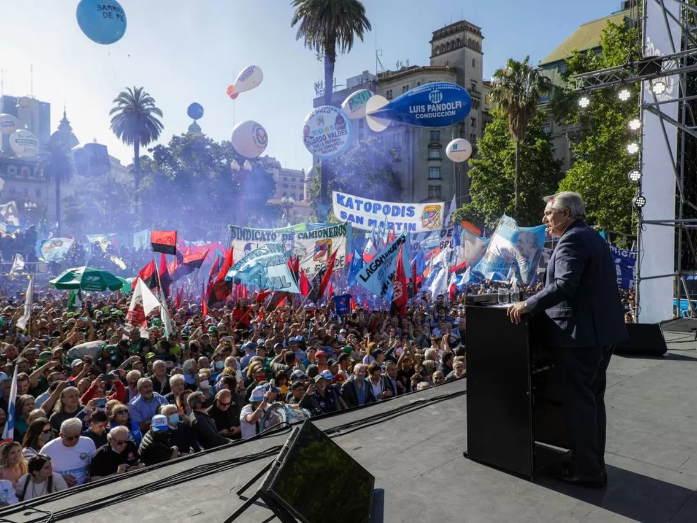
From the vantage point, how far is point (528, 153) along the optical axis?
117ft

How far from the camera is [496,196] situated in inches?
1449

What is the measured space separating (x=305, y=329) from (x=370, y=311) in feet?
9.88

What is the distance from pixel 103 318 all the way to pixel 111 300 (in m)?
6.07

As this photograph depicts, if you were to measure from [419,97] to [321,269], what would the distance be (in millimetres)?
6918

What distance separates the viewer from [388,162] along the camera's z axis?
57665 millimetres

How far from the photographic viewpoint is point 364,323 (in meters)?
14.4

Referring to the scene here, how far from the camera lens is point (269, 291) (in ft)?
52.9

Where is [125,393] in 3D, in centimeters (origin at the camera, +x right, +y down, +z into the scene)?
(-320, 190, 757)

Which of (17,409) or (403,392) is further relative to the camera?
(403,392)

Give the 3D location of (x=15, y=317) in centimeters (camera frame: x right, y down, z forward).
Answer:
(-851, 142, 1351)

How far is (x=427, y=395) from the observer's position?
4.99 m

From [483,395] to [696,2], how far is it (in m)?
12.0

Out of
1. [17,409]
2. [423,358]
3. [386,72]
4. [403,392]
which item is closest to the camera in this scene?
[17,409]

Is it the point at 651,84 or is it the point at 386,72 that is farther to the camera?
the point at 386,72

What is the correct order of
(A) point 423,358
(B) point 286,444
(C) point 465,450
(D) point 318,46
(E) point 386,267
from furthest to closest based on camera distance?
1. (D) point 318,46
2. (E) point 386,267
3. (A) point 423,358
4. (C) point 465,450
5. (B) point 286,444

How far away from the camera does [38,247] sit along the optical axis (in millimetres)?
29086

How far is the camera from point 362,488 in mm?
2671

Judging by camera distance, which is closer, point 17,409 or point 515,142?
point 17,409

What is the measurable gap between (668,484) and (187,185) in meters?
53.6

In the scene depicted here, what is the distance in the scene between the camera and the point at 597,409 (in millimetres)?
3096

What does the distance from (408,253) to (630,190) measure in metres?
13.7

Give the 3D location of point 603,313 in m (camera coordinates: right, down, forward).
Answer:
(1.45, 0.29, 2.96)
